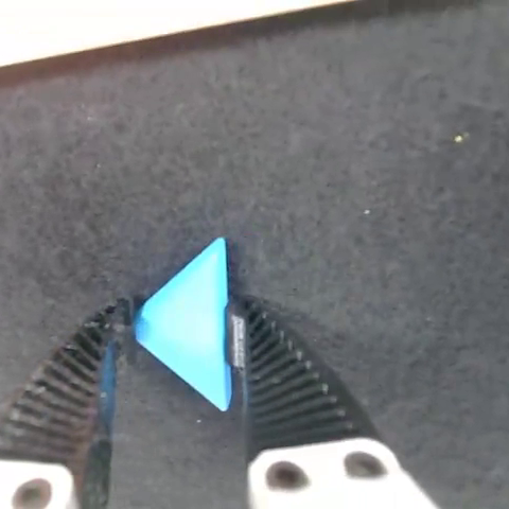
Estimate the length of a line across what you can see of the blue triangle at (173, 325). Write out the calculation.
Physical span: about 2.4 cm
Endpoints: (133, 327), (226, 324)
Apparent span = sqrt((226 - 133)^2 + (327 - 324)^2) = 93 px
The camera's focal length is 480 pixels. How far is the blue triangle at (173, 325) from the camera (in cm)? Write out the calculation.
Depth = focal length * physical span / apparent span = 480 * 2.4 / 93 = 12.4 cm
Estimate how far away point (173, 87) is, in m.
0.097
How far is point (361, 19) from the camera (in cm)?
8.8
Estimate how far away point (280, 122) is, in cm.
9.8
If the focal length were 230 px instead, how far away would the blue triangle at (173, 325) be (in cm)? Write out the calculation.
Depth = focal length * physical span / apparent span = 230 * 2.4 / 93 = 5.9 cm
